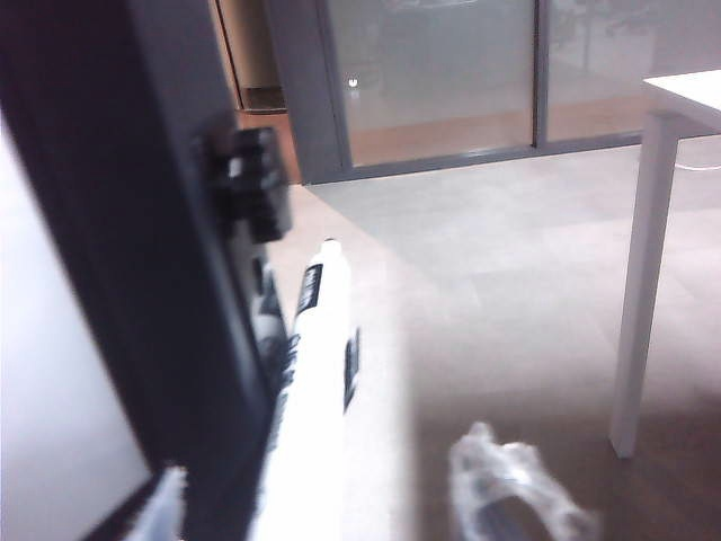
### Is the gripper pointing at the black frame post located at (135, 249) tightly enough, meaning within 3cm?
no

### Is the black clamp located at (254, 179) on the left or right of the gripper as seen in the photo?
left

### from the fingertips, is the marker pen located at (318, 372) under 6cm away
yes

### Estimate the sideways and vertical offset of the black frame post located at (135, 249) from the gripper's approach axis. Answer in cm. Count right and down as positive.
(-3.3, -3.7)

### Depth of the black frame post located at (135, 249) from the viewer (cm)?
9.1

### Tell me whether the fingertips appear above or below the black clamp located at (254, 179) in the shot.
below

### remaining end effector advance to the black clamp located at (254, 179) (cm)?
2.7

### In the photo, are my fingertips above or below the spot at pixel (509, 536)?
above

